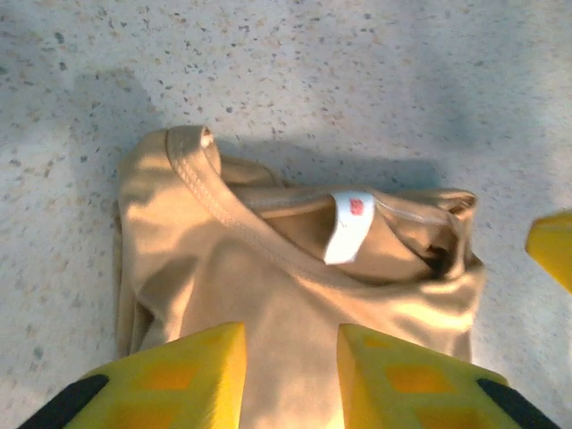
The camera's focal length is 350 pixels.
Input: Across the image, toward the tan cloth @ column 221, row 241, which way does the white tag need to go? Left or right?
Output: left
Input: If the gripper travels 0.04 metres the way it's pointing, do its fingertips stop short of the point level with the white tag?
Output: yes
